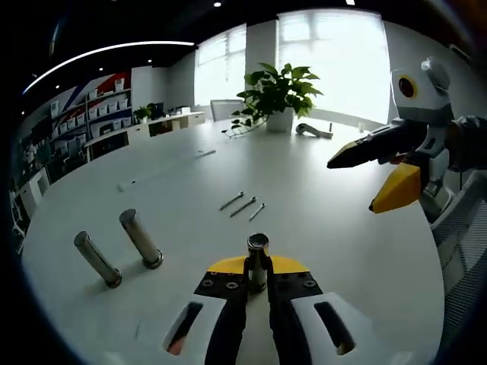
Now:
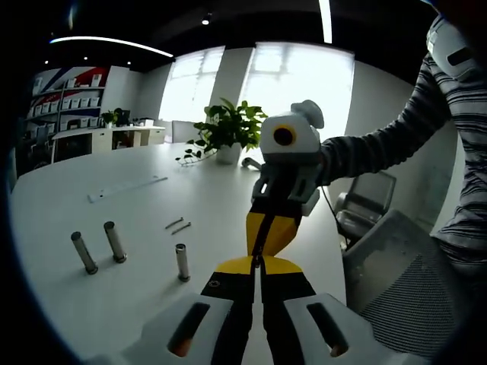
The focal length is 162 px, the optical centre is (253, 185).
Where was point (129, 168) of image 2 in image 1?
[169, 149]
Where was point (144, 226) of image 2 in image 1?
[189, 211]
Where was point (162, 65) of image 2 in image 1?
[185, 54]
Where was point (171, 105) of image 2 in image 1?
[205, 89]
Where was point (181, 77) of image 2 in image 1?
[209, 62]
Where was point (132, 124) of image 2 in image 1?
[167, 114]
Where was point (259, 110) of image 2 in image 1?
[307, 71]
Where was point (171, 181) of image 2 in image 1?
[220, 153]
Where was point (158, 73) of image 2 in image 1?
[184, 63]
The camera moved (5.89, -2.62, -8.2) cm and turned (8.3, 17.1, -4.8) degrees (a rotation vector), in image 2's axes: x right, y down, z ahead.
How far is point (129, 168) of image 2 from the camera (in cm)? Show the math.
In image 1: (169, 149)
Lens distortion: too large to triangulate
Depth ~ 50.5 cm
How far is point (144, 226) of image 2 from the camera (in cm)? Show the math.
In image 1: (189, 211)
Lens distortion: too large to triangulate
Depth ~ 25.9 cm
